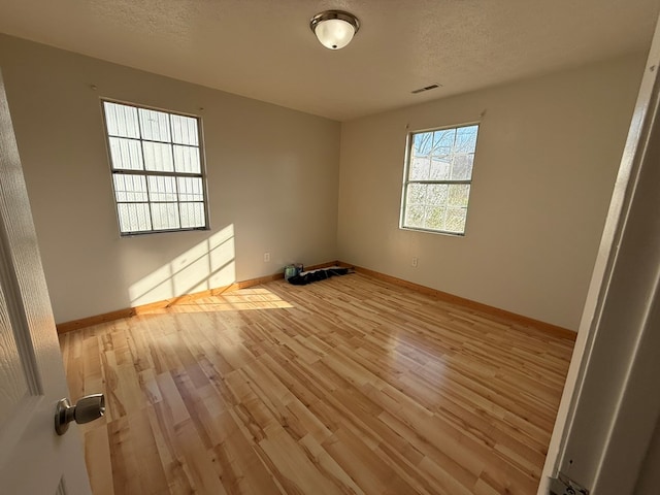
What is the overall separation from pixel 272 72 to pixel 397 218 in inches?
91.3

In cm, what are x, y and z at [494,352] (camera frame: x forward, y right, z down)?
(232, 143, 91)

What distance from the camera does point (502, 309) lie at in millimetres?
2973

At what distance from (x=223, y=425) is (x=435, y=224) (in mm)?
3071

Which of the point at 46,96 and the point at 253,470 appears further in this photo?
the point at 46,96

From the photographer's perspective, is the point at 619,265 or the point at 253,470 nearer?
the point at 619,265

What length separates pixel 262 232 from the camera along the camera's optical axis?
12.3ft

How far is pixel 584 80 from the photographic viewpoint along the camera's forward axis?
229cm

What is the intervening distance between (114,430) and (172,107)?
283 cm

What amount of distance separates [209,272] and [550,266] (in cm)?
375

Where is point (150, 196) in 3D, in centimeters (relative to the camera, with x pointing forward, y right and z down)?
(284, -191, -54)

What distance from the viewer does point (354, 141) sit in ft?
13.8

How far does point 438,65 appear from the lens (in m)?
2.32

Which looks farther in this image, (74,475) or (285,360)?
(285,360)

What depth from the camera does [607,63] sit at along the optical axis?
7.14 ft

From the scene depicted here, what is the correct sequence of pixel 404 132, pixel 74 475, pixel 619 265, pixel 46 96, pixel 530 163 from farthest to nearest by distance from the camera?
pixel 404 132 > pixel 530 163 > pixel 46 96 > pixel 74 475 > pixel 619 265

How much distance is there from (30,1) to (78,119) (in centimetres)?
87

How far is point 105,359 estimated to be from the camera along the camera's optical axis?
6.98 ft

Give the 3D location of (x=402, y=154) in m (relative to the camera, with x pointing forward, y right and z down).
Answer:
(3.62, 0.98, -1.26)

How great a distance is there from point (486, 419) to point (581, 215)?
2.05 metres

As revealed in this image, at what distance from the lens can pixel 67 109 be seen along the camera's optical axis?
2264 millimetres

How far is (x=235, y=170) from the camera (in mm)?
3328

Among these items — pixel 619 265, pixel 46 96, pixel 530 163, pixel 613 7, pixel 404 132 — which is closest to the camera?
pixel 619 265
